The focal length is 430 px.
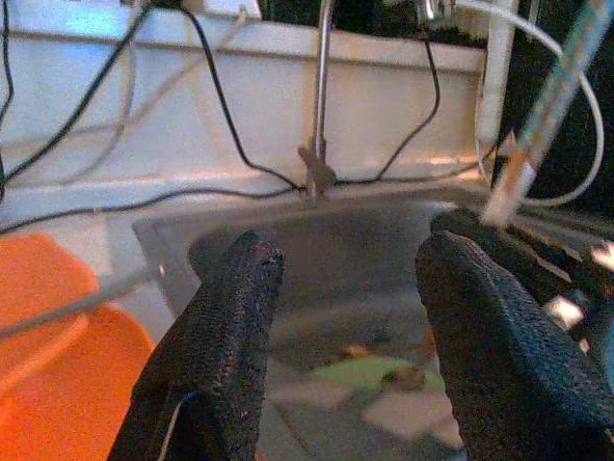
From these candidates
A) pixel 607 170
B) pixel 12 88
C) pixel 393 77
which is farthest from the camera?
pixel 393 77

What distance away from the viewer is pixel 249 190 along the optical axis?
0.61 meters

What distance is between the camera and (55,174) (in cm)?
49.2

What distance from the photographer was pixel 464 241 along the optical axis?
9.6 cm

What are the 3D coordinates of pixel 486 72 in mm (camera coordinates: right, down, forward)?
(300, -264, 692)

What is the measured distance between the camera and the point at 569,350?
63 millimetres

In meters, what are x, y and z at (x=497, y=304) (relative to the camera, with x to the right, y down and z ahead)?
(0.032, 0.013, 0.070)

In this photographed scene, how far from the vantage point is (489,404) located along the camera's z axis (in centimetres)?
6.7

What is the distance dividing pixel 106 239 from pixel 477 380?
0.45m

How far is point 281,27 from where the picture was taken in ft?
1.80

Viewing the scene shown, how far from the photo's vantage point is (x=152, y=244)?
43.2cm

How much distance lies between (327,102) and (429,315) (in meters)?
0.60

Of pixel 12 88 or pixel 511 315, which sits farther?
pixel 12 88

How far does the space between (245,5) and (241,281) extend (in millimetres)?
513

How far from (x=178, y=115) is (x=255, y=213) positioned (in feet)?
0.52

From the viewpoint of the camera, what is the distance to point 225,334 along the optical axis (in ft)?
0.22

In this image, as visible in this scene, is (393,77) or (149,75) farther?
(393,77)

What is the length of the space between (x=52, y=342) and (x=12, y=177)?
349mm

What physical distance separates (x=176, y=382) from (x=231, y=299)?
0.02 metres

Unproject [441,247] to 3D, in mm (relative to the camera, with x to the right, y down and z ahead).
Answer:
(31, 4, 97)

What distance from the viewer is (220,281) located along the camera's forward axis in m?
0.08

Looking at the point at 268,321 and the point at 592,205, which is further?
the point at 592,205

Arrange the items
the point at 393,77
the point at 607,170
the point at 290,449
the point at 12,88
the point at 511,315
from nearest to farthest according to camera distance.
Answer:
1. the point at 511,315
2. the point at 290,449
3. the point at 12,88
4. the point at 607,170
5. the point at 393,77
